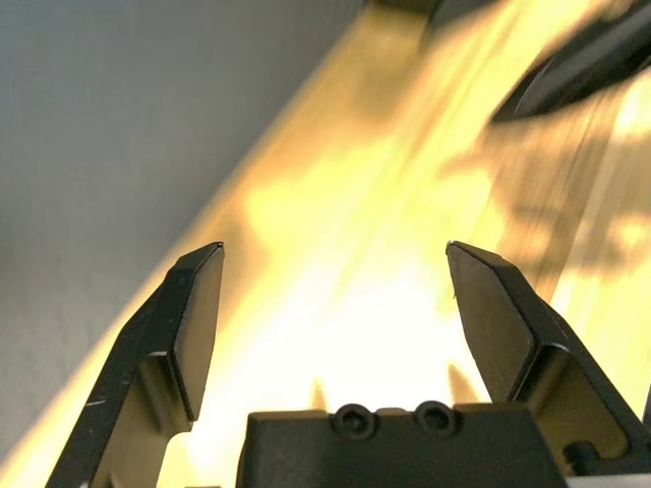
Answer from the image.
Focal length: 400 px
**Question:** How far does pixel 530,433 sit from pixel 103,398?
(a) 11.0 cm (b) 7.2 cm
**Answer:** b

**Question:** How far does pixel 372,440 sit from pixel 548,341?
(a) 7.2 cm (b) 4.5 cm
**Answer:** b

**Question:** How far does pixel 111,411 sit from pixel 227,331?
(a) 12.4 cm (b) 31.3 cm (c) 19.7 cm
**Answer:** c

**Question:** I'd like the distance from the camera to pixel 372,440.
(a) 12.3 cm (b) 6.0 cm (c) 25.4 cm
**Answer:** b

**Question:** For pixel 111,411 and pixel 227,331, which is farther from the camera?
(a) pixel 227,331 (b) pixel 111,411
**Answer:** a

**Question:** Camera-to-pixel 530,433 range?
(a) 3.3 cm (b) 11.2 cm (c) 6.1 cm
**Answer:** c

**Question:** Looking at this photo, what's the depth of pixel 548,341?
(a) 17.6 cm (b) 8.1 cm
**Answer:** b

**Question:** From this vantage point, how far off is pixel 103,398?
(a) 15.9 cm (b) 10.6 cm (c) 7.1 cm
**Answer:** c

